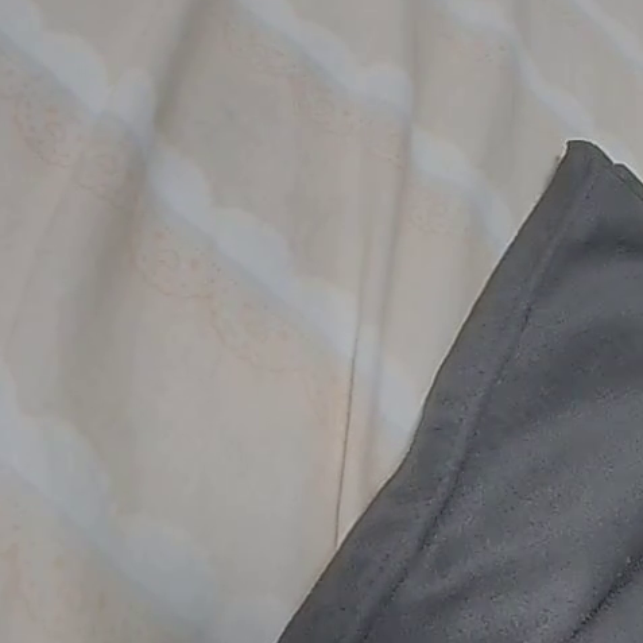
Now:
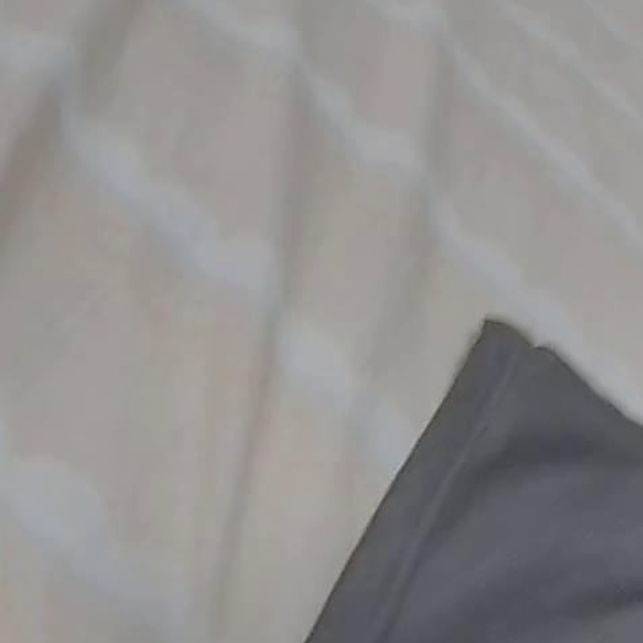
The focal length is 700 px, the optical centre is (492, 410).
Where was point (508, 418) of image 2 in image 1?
[592, 213]
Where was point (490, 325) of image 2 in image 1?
[574, 144]
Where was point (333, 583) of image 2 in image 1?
[464, 320]
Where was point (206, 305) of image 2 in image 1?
[354, 112]
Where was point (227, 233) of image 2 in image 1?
[365, 63]
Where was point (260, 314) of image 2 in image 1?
[397, 121]
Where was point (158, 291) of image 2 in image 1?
[316, 99]
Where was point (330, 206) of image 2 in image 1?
[441, 52]
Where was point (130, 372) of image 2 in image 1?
[300, 154]
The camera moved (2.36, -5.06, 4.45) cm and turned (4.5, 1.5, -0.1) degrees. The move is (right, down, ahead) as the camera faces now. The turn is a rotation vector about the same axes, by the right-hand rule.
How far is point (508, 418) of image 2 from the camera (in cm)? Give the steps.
Match in image 1: (592, 213)
Lens distortion: small
Corrected for the turn = (592, 213) rotated by (-4.5, -1.5, 0.1) degrees = (572, 272)
Shift in y = 272 - 418 = -146 px
Pixels from centre = 272 - 410 = -138 px
Depth = (focal length · move down - pixels from centre · move ahead) / shift = (700 · (-5.06) - (-138) · 4.45) / (-146) = (-3542 - (-614.1)) / (-146) = -2927.9 / (-146) = 20.1 cm
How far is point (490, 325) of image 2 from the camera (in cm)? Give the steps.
Match in image 1: (574, 144)
Lens distortion: too large to triangulate
Depth ≈ 21.5 cm
